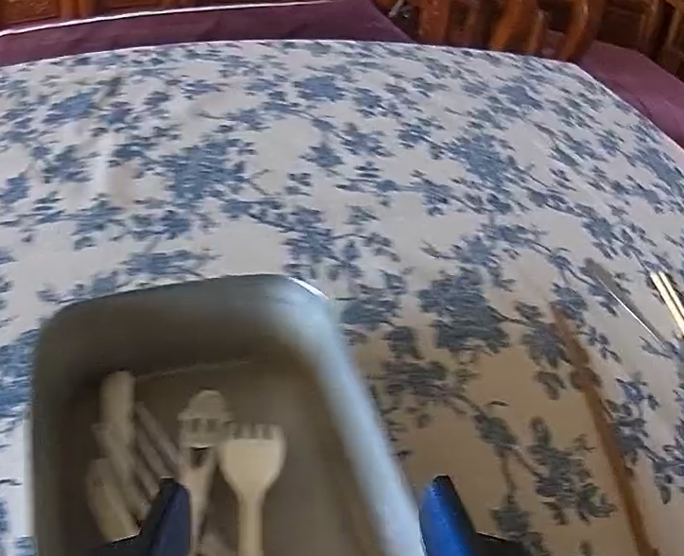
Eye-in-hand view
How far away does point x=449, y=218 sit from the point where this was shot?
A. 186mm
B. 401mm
B
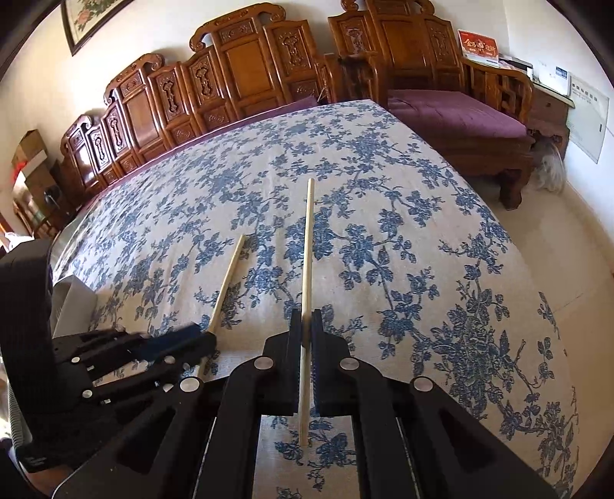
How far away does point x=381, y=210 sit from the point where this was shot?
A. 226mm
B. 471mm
A
